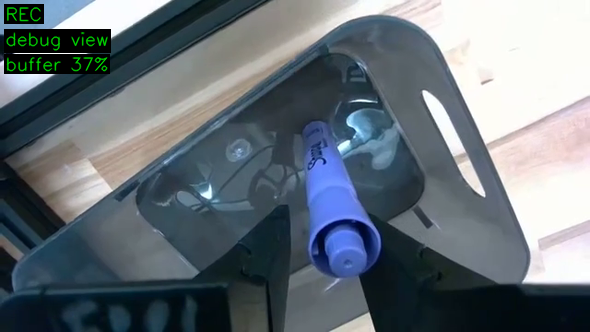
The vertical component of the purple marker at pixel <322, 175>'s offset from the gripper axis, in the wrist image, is 0.7 inches up.
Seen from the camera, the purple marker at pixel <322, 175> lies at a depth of 4.2 inches.
